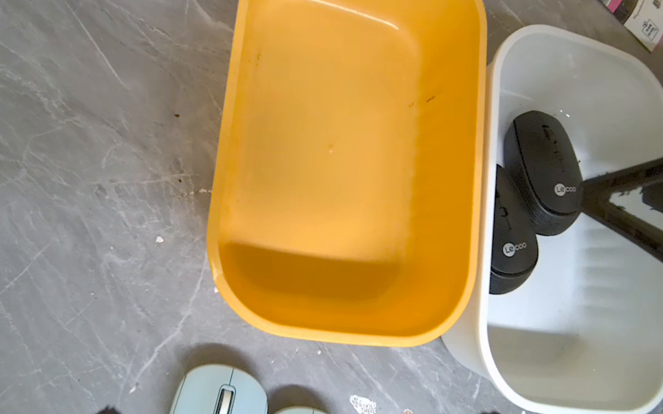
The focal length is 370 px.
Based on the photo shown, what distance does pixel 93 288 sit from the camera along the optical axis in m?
0.218

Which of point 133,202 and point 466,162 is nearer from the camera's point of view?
point 133,202

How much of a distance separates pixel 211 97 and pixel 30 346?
0.189 m

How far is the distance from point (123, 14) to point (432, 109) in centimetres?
23.2

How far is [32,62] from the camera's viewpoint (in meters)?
0.224

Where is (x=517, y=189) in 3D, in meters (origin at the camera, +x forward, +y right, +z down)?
(0.300, 0.140, -0.012)

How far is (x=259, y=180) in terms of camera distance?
0.859ft

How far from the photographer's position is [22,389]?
197 mm

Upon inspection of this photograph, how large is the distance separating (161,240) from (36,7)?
16.5 centimetres

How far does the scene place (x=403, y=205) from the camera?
0.968ft

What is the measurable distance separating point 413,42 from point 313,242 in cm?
17.4

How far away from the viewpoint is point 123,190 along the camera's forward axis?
0.232m

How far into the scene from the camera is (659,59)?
42.3 centimetres

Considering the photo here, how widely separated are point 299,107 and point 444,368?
21.7 centimetres

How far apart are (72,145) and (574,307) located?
401mm

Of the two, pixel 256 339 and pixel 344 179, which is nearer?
pixel 256 339

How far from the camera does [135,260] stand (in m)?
0.228

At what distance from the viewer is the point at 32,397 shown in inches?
7.79

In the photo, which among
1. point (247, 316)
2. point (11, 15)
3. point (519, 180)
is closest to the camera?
point (247, 316)

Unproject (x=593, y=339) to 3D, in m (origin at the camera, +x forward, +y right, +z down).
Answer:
(0.312, 0.204, 0.099)

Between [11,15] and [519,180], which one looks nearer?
[11,15]

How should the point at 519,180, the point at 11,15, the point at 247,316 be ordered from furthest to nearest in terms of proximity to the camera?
1. the point at 519,180
2. the point at 11,15
3. the point at 247,316

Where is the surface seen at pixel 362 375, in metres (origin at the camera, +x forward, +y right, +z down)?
(0.269, 0.021, 0.116)
